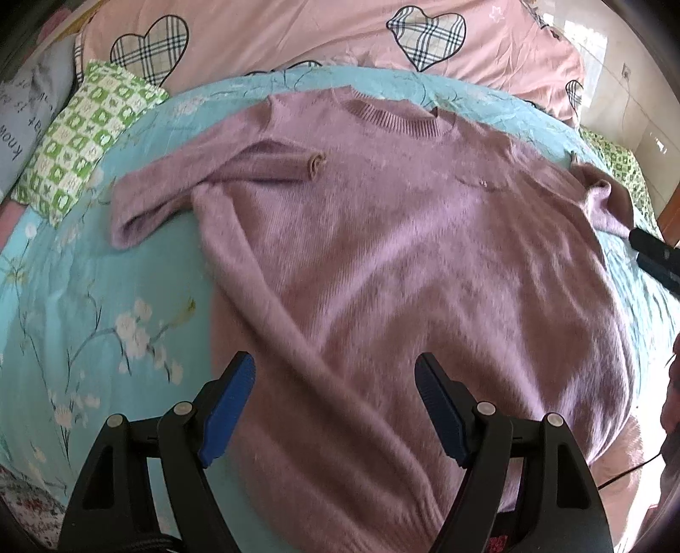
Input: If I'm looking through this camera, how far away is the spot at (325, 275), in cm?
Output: 20.9 centimeters
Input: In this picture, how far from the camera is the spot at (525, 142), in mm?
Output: 345 millimeters
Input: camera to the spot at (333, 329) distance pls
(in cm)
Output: 18.8 centimeters
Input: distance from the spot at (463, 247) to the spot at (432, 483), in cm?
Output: 20.2 centimeters
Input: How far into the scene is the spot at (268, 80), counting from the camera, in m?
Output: 0.405 meters
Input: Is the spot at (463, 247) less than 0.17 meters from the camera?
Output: no
